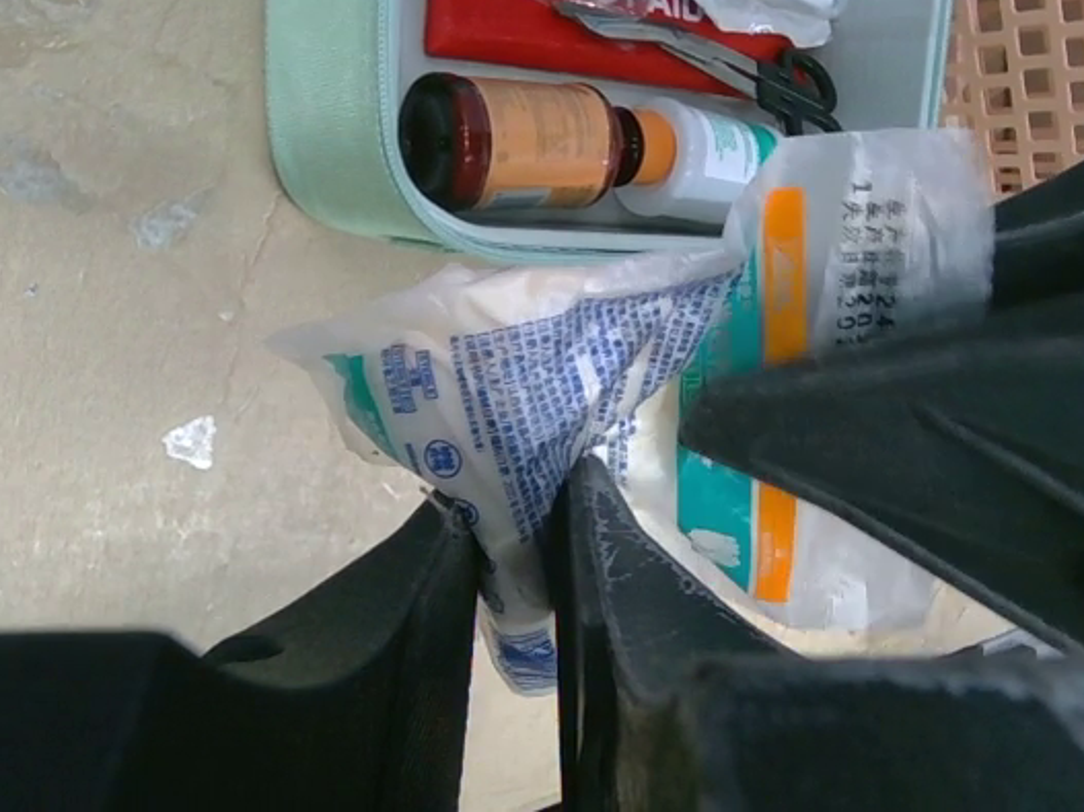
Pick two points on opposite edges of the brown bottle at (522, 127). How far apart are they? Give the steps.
Real span ≈ 4.0 cm
Edges: (516, 205), (526, 82)
Apparent span = √((526 - 516)² + (205 - 82)²) = 123 px
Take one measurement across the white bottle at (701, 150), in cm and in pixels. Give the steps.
Real span ≈ 4.1 cm
Edges: (684, 219), (711, 113)
Apparent span = √((711 - 684)² + (219 - 113)²) = 109 px
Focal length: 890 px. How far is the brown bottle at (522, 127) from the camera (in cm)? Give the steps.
Depth = focal length · real span / apparent span = 890 · 4.0 / 123 = 28.9 cm
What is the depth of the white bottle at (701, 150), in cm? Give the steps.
Depth = focal length · real span / apparent span = 890 · 4.1 / 109 = 33.5 cm
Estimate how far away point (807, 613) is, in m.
0.162
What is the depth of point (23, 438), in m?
0.253
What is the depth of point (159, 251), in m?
0.269
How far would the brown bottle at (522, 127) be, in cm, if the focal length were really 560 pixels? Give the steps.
Depth = focal length · real span / apparent span = 560 · 4.0 / 123 = 18.2 cm
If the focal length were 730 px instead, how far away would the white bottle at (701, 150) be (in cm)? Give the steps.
Depth = focal length · real span / apparent span = 730 · 4.1 / 109 = 27.5 cm
